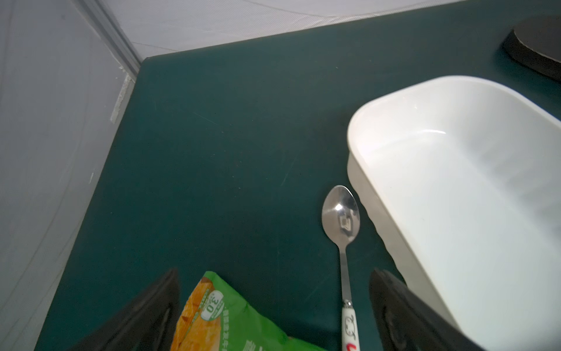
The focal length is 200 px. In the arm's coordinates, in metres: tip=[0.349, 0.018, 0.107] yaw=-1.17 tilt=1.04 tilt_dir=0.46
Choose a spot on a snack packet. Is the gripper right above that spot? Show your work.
Snack packet: at (219, 323)
Going straight down, the gripper lands at: (289, 293)
Error right in the image: about -0.053 m
Error up in the image: about -0.019 m
Image right, in the arm's axes = (cos(yaw), sin(yaw)) = (cos(-1.17), sin(-1.17)) = (0.390, -0.921)
Image up, in the arm's axes = (-sin(yaw), cos(yaw)) = (0.921, 0.390)
Move = error right * image right + error up * image up = -0.053 * (0.390, -0.921) + (-0.019) * (0.921, 0.390) = (-0.038, 0.041) m
Goal = tip + move = (0.349, 0.018) + (-0.038, 0.041) = (0.311, 0.059) m
Distance to move = sqrt((-0.038)^2 + 0.041^2) = 0.056 m
Lined up (within 0.02 m)? 0.056 >= 0.02, so no
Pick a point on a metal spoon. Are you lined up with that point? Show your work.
Metal spoon: at (339, 211)
Going straight down, the gripper lands at: (289, 293)
Error right in the image: about 0.051 m
Error up in the image: about 0.062 m
Image right, in the arm's axes = (cos(yaw), sin(yaw)) = (cos(-1.17), sin(-1.17)) = (0.390, -0.921)
Image up, in the arm's axes = (-sin(yaw), cos(yaw)) = (0.921, 0.390)
Move = error right * image right + error up * image up = 0.051 * (0.390, -0.921) + 0.062 * (0.921, 0.390) = (0.077, -0.023) m
Goal = tip + move = (0.349, 0.018) + (0.077, -0.023) = (0.426, -0.005) m
Distance to move = sqrt(0.077^2 + (-0.023)^2) = 0.080 m
Lined up (within 0.02 m)? 0.080 >= 0.02, so no
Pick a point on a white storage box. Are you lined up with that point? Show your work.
White storage box: at (454, 146)
Going straight down, the gripper lands at: (289, 293)
Error right in the image: about 0.198 m
Error up in the image: about 0.138 m
Image right, in the arm's axes = (cos(yaw), sin(yaw)) = (cos(-1.17), sin(-1.17)) = (0.390, -0.921)
Image up, in the arm's axes = (-sin(yaw), cos(yaw)) = (0.921, 0.390)
Move = error right * image right + error up * image up = 0.198 * (0.390, -0.921) + 0.138 * (0.921, 0.390) = (0.204, -0.129) m
Goal = tip + move = (0.349, 0.018) + (0.204, -0.129) = (0.553, -0.111) m
Distance to move = sqrt(0.204^2 + (-0.129)^2) = 0.241 m
Lined up (within 0.02 m)? 0.241 >= 0.02, so no
